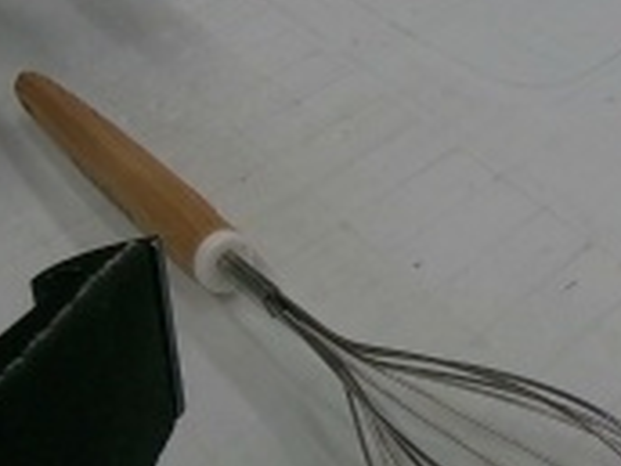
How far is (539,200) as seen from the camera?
0.765ft

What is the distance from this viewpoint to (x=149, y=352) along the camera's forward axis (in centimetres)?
8.8

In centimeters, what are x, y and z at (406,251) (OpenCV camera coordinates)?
(2.9, 0.5, 22.9)

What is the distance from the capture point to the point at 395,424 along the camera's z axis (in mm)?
192

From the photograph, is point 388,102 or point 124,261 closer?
point 124,261

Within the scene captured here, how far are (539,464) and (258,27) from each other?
0.210m

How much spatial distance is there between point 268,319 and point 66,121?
0.101 metres

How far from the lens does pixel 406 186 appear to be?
0.247 metres

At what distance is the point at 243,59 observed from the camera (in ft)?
1.004

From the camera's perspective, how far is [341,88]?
0.285m

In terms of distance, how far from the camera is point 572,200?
9.09 inches

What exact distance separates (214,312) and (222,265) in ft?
0.053

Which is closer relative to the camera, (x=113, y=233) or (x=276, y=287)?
(x=276, y=287)

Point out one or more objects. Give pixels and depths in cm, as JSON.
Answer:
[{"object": "handle", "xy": [113, 171], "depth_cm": 24.6}]

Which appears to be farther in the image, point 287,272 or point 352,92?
point 352,92

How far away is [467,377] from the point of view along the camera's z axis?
0.197 metres

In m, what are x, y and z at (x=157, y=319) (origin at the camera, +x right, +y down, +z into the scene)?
(-0.016, 0.009, 0.089)

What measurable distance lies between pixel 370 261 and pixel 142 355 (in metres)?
0.146
